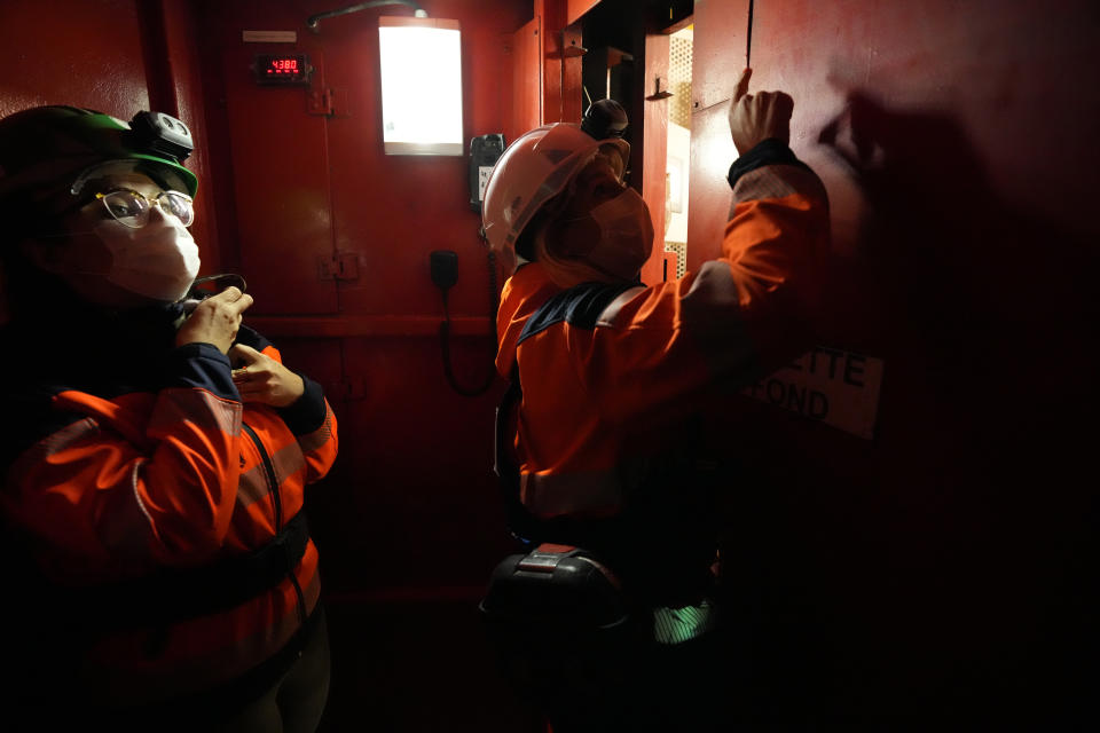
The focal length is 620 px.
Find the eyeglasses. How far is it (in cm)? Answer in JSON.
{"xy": [142, 205], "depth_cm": 93.5}
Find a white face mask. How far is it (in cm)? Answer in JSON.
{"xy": [151, 257], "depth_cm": 93.1}
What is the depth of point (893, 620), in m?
0.788
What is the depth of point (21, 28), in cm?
107.9
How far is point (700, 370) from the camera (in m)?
0.758
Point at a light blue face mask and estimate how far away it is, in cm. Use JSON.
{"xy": [622, 235], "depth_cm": 100.5}
